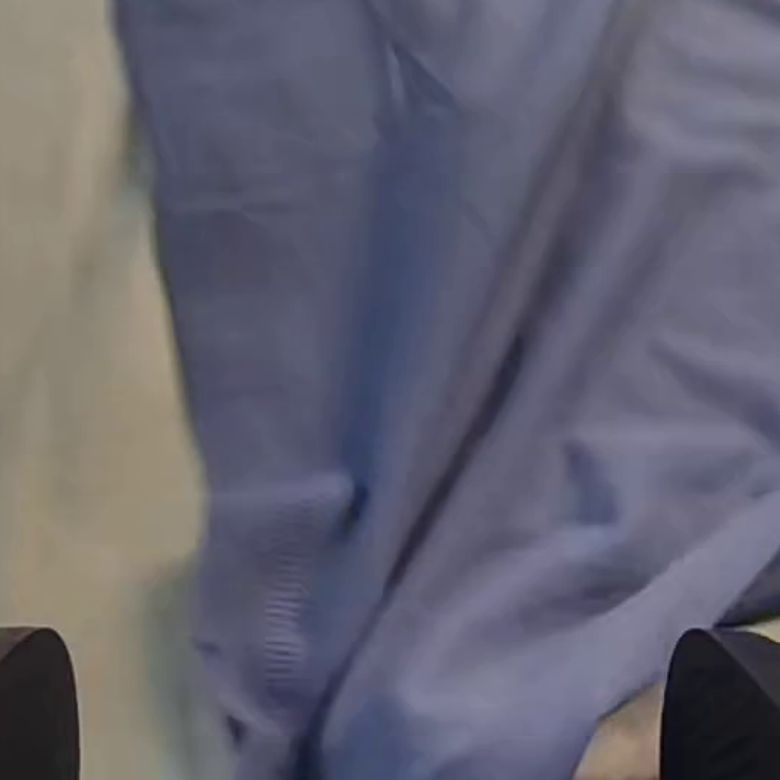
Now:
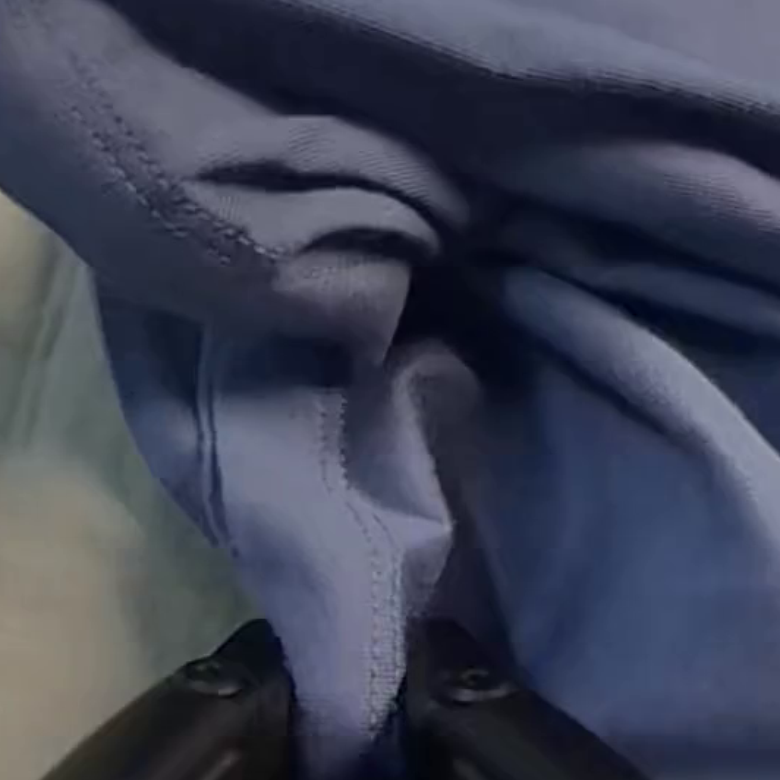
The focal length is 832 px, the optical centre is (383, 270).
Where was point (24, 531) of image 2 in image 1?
[124, 92]
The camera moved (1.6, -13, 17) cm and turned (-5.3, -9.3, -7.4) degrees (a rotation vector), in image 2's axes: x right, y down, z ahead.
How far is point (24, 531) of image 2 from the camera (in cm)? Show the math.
Match in image 1: (124, 92)
Lens distortion: too large to triangulate
Depth ≈ 10.5 cm
